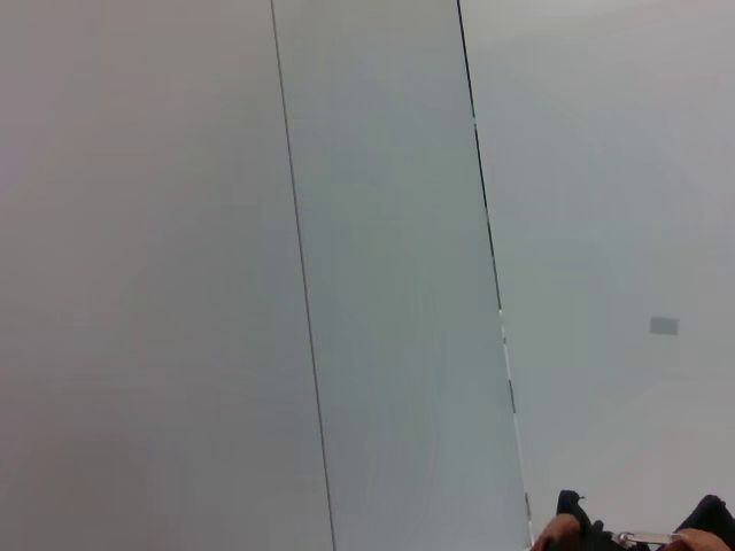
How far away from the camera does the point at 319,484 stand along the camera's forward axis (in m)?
0.589

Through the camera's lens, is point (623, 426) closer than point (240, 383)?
No

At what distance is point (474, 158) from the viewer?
0.957 m

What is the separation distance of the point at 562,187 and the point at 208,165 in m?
0.523

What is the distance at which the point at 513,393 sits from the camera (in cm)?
93.8

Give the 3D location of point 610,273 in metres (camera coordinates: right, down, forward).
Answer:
(0.311, -0.006, 0.875)

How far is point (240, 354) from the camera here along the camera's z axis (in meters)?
0.539

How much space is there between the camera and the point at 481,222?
94.4cm

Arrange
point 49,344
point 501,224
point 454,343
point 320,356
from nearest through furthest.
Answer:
point 49,344
point 320,356
point 454,343
point 501,224

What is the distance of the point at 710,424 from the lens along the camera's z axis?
818mm

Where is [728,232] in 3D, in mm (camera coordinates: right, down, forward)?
(421, -53, 808)

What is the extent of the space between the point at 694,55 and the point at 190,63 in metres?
0.599

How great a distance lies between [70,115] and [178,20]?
0.142 meters

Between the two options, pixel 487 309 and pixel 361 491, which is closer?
pixel 361 491

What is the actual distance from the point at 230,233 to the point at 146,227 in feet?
0.265

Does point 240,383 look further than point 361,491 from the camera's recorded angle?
No

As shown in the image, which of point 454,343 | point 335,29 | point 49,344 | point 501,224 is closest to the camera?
point 49,344

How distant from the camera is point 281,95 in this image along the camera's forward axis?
2.093 feet

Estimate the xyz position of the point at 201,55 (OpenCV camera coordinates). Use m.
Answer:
(-0.126, -0.178, 0.561)

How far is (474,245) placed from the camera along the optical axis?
3.000ft

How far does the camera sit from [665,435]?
842mm

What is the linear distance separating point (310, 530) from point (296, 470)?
0.168 ft

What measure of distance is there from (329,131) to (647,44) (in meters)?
0.434
